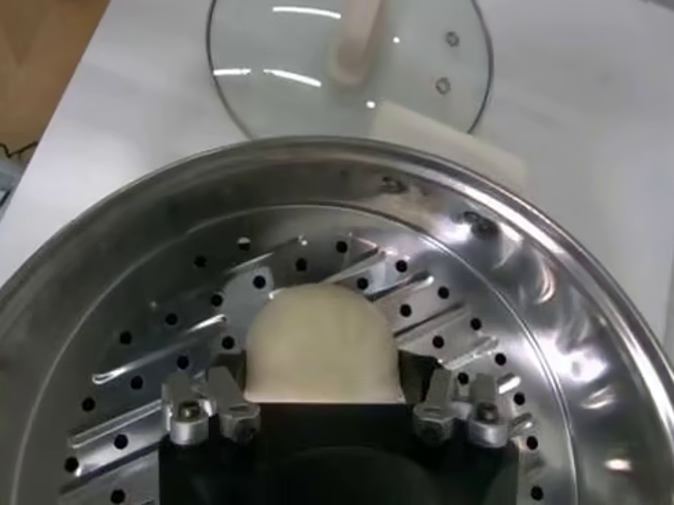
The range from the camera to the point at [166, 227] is 215 mm.
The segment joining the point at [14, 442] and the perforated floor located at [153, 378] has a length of 64 mm.
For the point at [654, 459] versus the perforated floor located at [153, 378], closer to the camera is the point at [654, 459].
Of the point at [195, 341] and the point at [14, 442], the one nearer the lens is the point at [14, 442].
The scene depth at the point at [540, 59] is 485 mm.
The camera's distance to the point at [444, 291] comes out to 253 mm.
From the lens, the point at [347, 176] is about 211 mm away.
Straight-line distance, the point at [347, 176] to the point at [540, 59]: 379 mm.
